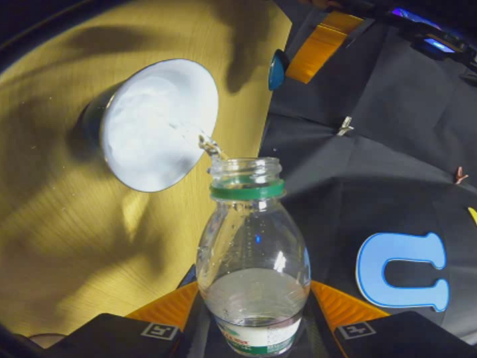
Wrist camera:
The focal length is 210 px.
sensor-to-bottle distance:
88mm
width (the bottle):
53mm
